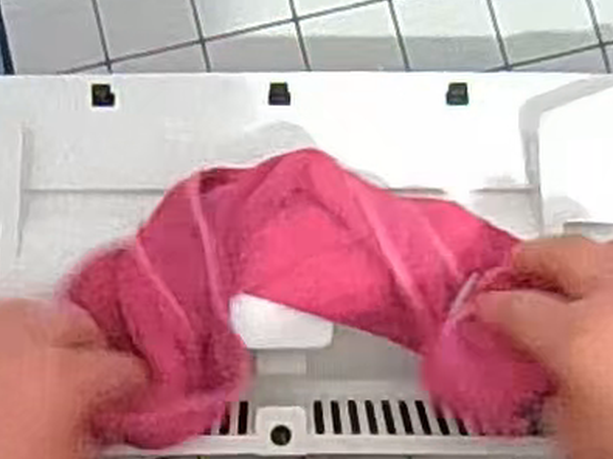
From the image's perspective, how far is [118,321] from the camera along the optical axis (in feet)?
1.507

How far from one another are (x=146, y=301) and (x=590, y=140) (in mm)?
225

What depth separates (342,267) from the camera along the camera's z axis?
1.567ft

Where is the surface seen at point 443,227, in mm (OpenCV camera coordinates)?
(62, -1, 474)

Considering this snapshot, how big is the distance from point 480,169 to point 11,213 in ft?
0.742

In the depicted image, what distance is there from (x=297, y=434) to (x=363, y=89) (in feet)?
0.583

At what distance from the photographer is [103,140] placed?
50.9 cm

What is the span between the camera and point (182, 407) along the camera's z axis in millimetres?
465

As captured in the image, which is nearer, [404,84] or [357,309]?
[357,309]

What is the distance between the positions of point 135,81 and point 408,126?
13.9cm

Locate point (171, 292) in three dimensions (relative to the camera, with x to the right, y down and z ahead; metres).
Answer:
(-0.062, 0.029, 0.467)

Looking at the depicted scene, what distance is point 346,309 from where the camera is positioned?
0.478m

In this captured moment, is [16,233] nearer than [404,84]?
Yes

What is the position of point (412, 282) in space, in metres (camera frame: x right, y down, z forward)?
(0.048, 0.025, 0.475)

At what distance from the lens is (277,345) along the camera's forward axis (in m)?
0.474

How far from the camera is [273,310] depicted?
47.6 centimetres

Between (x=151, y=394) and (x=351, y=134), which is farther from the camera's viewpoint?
(x=351, y=134)

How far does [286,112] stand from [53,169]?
0.393ft

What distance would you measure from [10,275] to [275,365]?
13.1 cm

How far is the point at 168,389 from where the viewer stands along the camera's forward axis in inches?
18.27

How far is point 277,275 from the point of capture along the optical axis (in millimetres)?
477
